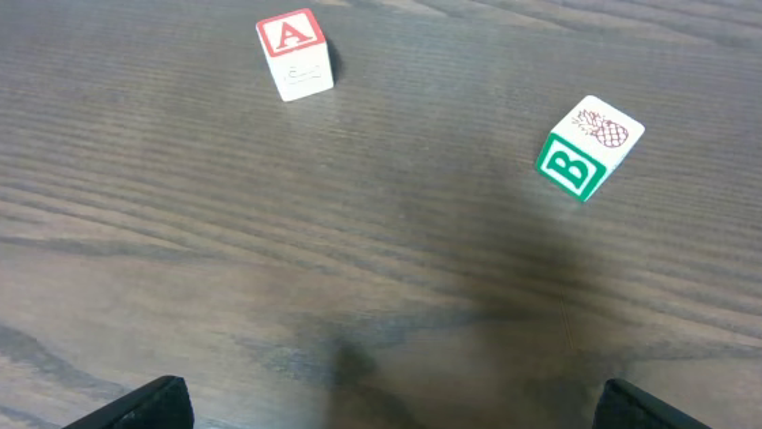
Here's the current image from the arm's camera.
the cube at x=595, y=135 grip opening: 31 millimetres.
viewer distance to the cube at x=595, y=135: 192 millimetres.
